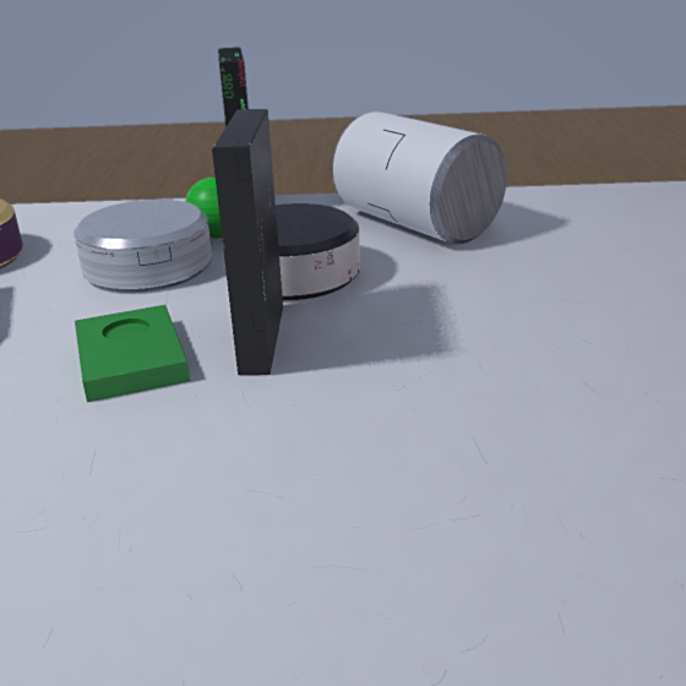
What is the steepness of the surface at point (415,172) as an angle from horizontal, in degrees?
64
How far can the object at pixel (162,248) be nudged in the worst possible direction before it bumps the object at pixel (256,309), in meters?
0.06
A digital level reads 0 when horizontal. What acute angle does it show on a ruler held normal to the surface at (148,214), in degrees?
90
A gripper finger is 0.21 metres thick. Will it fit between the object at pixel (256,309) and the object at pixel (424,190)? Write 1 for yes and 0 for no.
0
